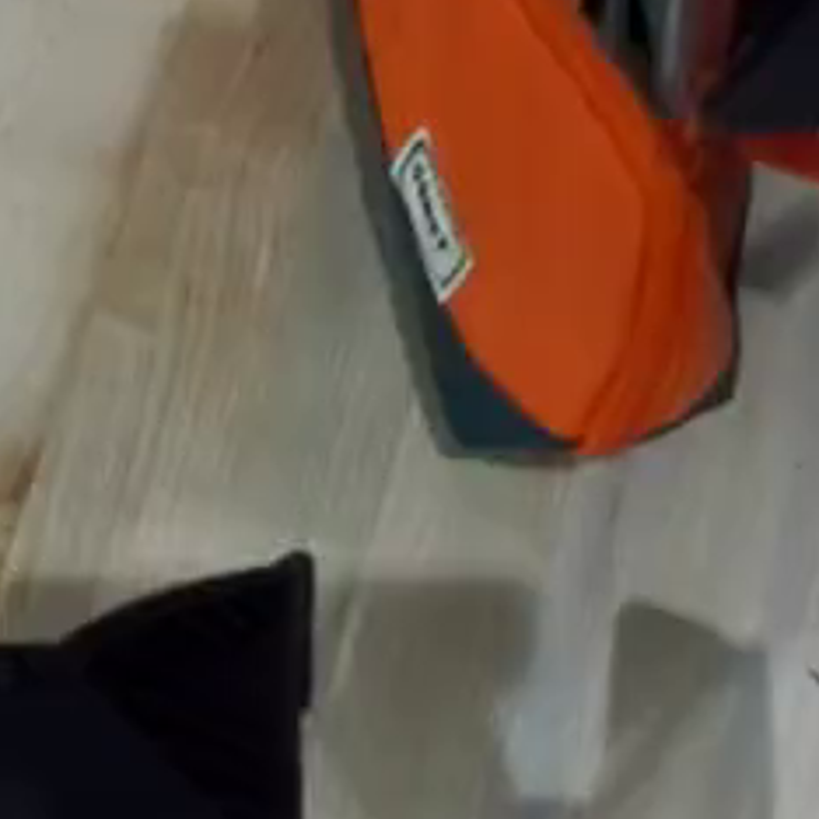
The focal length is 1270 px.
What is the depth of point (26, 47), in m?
0.35
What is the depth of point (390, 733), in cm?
34.2
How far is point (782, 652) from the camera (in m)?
0.35
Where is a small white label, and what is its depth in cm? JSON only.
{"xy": [446, 257], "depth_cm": 29.8}
